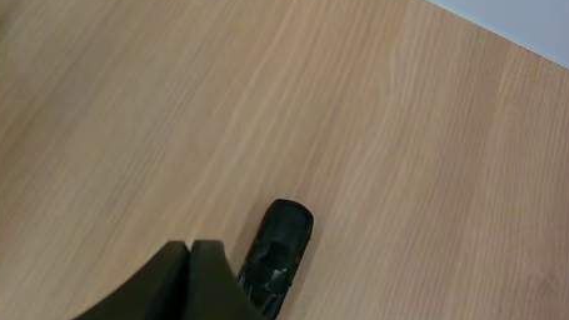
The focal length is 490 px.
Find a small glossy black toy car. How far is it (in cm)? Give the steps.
Location: (276, 250)
Endpoints: (250, 248), (297, 268)
Size in pixels = √((297 − 250)² + (268 − 248)²) = 51 px
Real size ≈ 2.7 cm
Distance = focal length × real size ÷ size in pixels = 490 × 2.7 ÷ 51 = 25.9 cm
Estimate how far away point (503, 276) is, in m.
0.30
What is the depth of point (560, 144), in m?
0.34
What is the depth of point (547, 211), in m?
0.32
